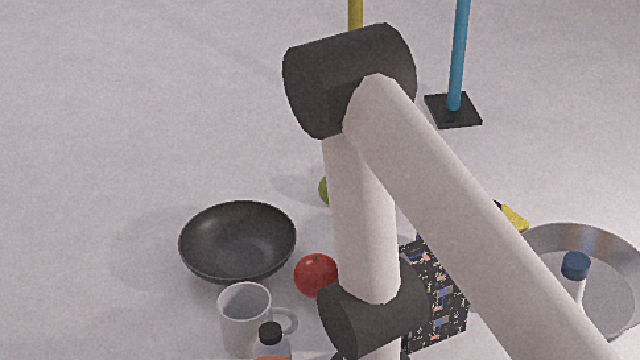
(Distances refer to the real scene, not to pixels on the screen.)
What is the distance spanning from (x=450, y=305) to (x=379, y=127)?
431 millimetres

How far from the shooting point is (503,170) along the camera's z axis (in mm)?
1424

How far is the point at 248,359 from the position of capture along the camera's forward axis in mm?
1102

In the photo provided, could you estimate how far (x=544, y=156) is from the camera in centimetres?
145.6

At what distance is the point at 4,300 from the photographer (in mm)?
1208

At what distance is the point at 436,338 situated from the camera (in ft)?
3.614

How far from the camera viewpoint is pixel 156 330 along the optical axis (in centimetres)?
115.0

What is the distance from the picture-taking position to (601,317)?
113.2cm

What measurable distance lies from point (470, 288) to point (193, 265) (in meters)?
0.653

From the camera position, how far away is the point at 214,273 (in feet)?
4.032

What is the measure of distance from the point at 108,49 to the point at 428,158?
4.159 feet

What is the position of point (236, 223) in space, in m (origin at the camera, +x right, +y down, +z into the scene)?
(-0.136, 0.073, 1.302)

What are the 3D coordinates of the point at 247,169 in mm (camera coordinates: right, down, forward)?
(-132, -19, 1444)
